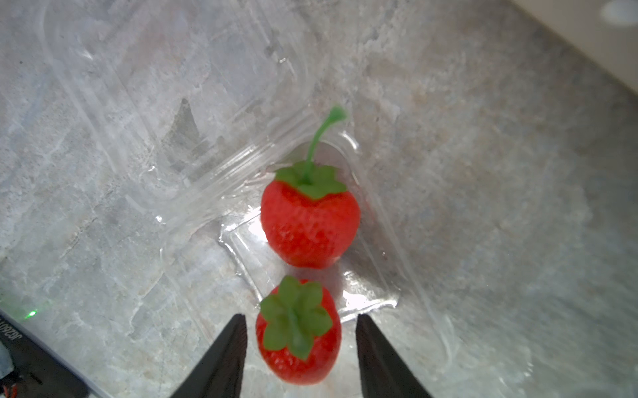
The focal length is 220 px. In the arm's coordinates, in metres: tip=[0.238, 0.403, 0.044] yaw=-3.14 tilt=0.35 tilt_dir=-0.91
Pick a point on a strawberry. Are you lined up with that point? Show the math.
Strawberry: at (297, 326)
Where the gripper would land: (306, 326)
Error right in the picture ≈ -0.002 m
Error up in the picture ≈ 0.005 m
Picture right, in the arm's axes = (cos(yaw), sin(yaw)) = (cos(-3.14), sin(-3.14)) = (-1.000, -0.002)
Picture up, in the arm's axes = (-sin(yaw), cos(yaw)) = (0.002, -1.000)
Move = error right · picture right + error up · picture up = -0.002 · (-1.000, -0.002) + 0.005 · (0.002, -1.000) = (0.002, -0.005) m
Target = tip + move = (0.238, 0.403) + (0.002, -0.005) = (0.240, 0.398) m
Distance to move = √(0.002² + (-0.005)²) = 0.005 m
Lined up (within 0.02 m)? 0.005 < 0.02, so yes
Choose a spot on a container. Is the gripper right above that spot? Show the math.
Container: at (187, 80)
Where the gripper would land: (306, 326)
Error right in the picture ≈ -0.070 m
Error up in the picture ≈ 0.102 m
Picture right, in the arm's axes = (cos(yaw), sin(yaw)) = (cos(-3.14), sin(-3.14)) = (-1.000, -0.002)
Picture up, in the arm's axes = (-sin(yaw), cos(yaw)) = (0.002, -1.000)
Move = error right · picture right + error up · picture up = -0.070 · (-1.000, -0.002) + 0.102 · (0.002, -1.000) = (0.070, -0.102) m
Target = tip + move = (0.238, 0.403) + (0.070, -0.102) = (0.308, 0.301) m
Distance to move = √(0.070² + (-0.102)²) = 0.124 m
Lined up (within 0.02 m)? 0.124 ≥ 0.02, so no
